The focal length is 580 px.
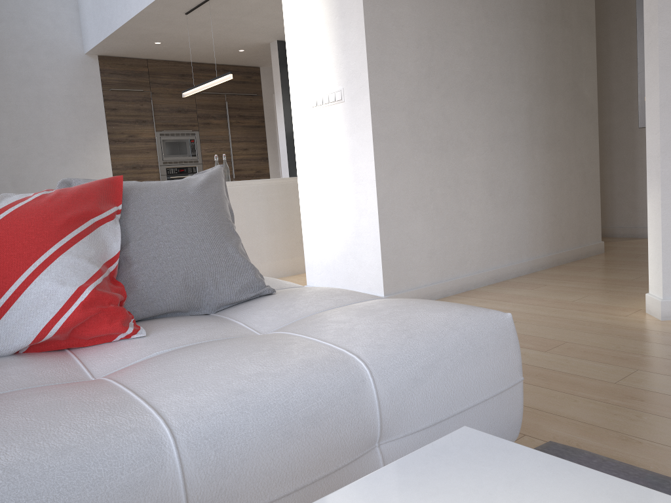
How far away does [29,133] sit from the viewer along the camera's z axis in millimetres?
6462

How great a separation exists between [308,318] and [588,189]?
13.0 feet

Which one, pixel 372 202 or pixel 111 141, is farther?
pixel 111 141

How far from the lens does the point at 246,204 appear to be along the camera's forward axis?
4.76m

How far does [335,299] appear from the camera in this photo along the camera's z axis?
168 centimetres

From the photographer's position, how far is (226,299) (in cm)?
168

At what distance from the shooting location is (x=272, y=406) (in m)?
1.01

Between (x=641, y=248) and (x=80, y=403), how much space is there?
16.6 ft

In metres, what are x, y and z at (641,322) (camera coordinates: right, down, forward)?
(1.44, 0.33, 2.73)

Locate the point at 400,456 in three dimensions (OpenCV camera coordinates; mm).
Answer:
(134, 422, 1194)

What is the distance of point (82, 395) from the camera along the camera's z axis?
1015 millimetres

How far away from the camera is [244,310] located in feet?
5.38

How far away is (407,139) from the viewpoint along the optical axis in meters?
3.41

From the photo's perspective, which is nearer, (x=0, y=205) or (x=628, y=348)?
(x=0, y=205)

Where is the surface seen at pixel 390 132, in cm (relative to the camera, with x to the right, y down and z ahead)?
(31, -68, 332)

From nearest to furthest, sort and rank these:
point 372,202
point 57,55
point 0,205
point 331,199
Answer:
point 0,205 → point 372,202 → point 331,199 → point 57,55

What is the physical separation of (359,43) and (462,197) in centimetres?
118

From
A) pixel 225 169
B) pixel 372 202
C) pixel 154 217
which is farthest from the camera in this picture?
pixel 225 169

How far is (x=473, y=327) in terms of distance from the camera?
4.50 feet

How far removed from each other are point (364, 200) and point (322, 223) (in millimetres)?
434

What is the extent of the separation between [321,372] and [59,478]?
18.8 inches

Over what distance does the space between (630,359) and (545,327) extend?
0.56 meters

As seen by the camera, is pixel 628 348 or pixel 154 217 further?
pixel 628 348
